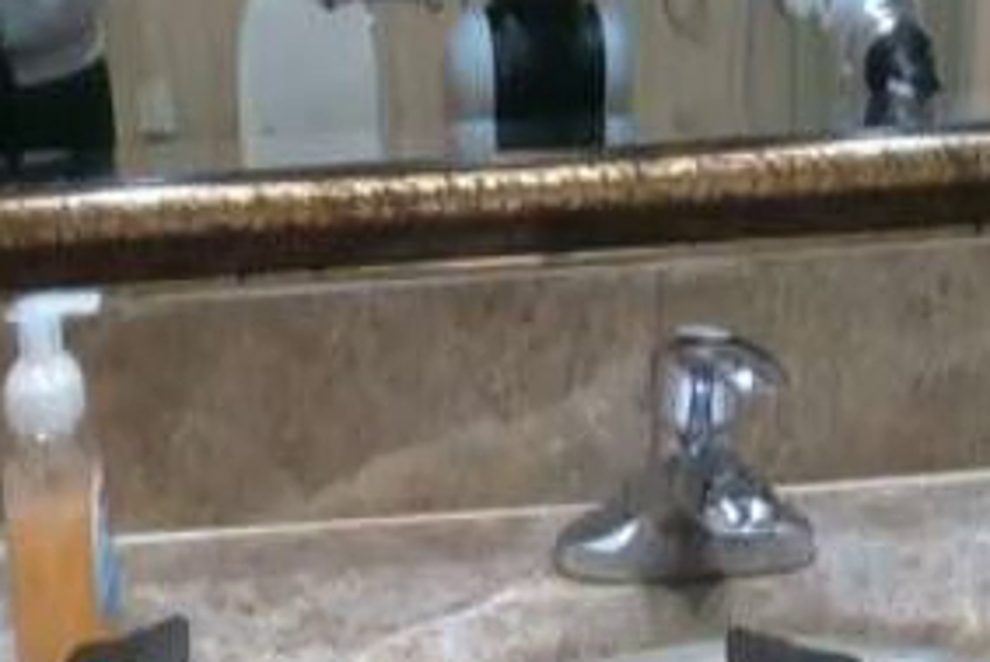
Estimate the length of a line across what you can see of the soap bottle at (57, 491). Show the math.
True size ~ 4.8 cm
Endpoints: (4, 494), (102, 489)
Size in the image = sqrt((102 - 4)**2 + (494 - 489)**2) = 98 px
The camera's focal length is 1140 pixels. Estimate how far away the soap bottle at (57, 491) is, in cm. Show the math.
Distance = focal length * true size / size in the image = 1140 * 4.8 / 98 = 55.8 cm
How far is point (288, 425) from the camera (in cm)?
72.5
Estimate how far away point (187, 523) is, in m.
0.738
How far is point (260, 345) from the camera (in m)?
0.712
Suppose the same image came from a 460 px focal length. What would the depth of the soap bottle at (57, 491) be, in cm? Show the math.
Distance = focal length * true size / size in the image = 460 * 4.8 / 98 = 22.5 cm
